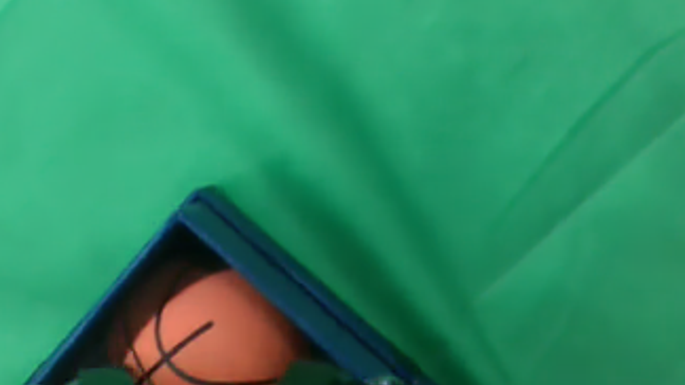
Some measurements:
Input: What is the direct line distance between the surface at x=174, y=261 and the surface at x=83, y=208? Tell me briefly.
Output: I'd say 52 millimeters.
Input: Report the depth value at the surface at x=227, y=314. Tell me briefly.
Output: About 259 millimeters from the camera.
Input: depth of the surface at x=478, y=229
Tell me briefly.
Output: Close to 317 millimeters.
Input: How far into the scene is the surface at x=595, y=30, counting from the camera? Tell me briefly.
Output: About 313 millimeters.
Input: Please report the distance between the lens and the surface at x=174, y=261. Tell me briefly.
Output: About 280 millimeters from the camera.
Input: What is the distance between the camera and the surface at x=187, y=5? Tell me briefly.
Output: The depth is 308 millimeters.
